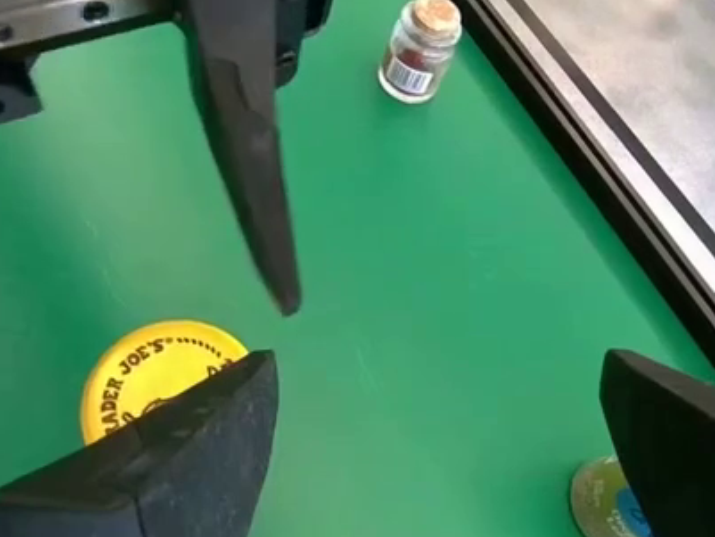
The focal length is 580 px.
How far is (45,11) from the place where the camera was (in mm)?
125

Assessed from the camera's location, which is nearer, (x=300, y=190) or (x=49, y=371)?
(x=49, y=371)

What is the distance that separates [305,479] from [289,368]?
5.3 cm

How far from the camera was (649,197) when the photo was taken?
1603 mm

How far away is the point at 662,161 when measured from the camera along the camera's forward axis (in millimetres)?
1691

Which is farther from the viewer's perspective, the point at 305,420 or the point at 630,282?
the point at 630,282

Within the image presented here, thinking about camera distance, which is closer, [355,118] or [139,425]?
[139,425]

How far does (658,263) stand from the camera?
0.36 meters

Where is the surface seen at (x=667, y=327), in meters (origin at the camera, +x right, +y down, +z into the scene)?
(0.193, 0.037, 0.350)

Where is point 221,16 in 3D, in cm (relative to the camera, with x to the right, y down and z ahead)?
(-2.6, -4.9, 11.7)

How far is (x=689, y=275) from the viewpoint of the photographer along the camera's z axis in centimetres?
35.8

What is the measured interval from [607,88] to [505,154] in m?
1.63

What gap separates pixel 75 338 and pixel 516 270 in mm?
238

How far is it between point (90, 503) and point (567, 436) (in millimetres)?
286

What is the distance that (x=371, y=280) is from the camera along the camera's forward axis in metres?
0.32

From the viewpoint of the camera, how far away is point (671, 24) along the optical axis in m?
2.06

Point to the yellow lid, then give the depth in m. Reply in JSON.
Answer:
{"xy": [163, 373], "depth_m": 0.160}

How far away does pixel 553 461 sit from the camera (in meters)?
0.29
